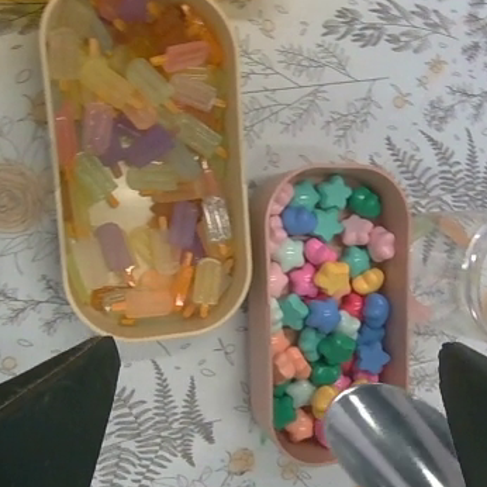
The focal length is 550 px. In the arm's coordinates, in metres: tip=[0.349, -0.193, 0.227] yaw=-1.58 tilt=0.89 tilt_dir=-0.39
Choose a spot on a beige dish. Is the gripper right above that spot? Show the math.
Beige dish: pixel (310, 452)
Going straight down, the gripper lands at: (145, 298)
Offset right in the picture: about 0.103 m
Offset up in the picture: about -0.104 m
Picture right, in the arm's axes = (cos(yaw), sin(yaw)) = (cos(-1.58), sin(-1.58)) = (-0.009, -1.000)
Picture up, in the arm's axes = (-sin(yaw), cos(yaw)) = (1.000, -0.009)
Move = offset right * picture right + offset up * picture up = 0.103 * (-0.009, -1.000) + (-0.104) * (1.000, -0.009) = (-0.105, -0.102) m
New position = tip + move = (0.349, -0.193) + (-0.105, -0.102) = (0.244, -0.295) m
Distance to move = sqrt((-0.105)^2 + (-0.102)^2) = 0.146 m
Lined up (within 0.02 m)? 0.146 >= 0.02, so no
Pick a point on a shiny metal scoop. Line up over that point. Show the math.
Shiny metal scoop: pixel (391, 441)
Going straight down, the gripper lands at: (145, 298)
Offset right in the picture: about 0.089 m
Offset up in the picture: about -0.059 m
Picture right, in the arm's axes = (cos(yaw), sin(yaw)) = (cos(-1.58), sin(-1.58)) = (-0.009, -1.000)
Picture up, in the arm's axes = (-sin(yaw), cos(yaw)) = (1.000, -0.009)
Move = offset right * picture right + offset up * picture up = 0.089 * (-0.009, -1.000) + (-0.059) * (1.000, -0.009) = (-0.060, -0.088) m
New position = tip + move = (0.349, -0.193) + (-0.060, -0.088) = (0.289, -0.281) m
Distance to move = sqrt((-0.060)^2 + (-0.088)^2) = 0.107 m
Lined up before the move (within 0.02 m)? 0.107 >= 0.02, so no
